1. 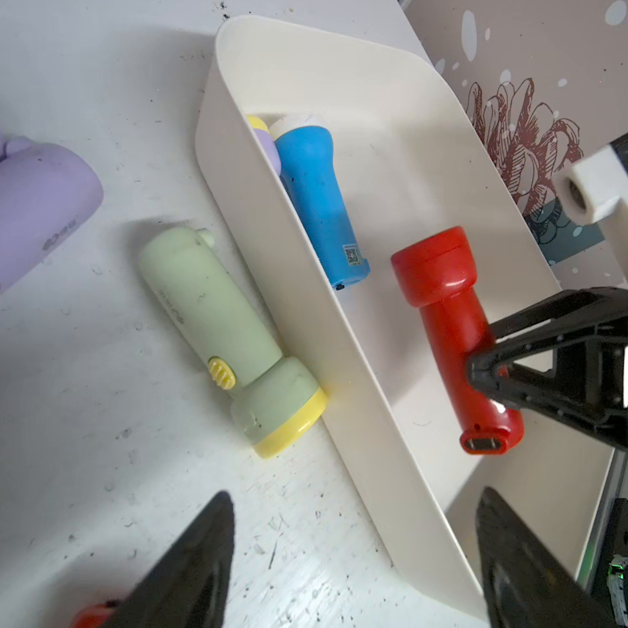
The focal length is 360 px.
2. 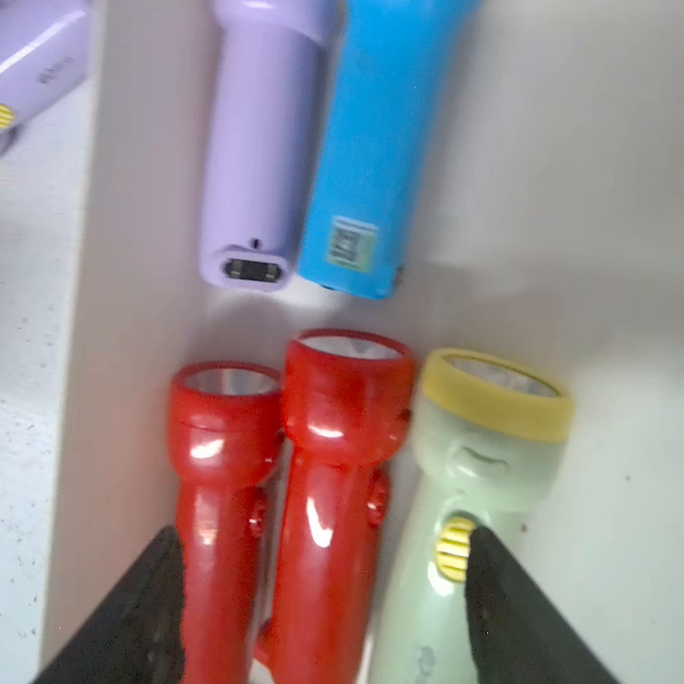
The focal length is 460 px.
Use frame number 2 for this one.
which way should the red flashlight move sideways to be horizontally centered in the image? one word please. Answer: Right
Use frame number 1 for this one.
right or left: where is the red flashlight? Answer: Right
